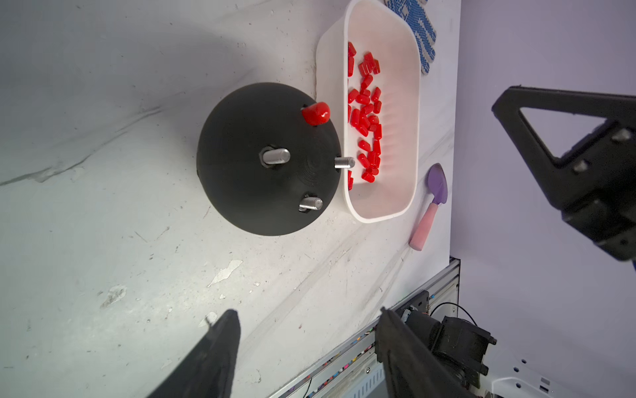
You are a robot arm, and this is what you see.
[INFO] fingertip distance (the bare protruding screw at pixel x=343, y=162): 0.109 m.
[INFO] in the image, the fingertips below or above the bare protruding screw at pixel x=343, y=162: Below.
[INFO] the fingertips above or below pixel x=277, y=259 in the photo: Below.
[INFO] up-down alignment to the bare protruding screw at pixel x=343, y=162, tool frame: 0.033 m up.
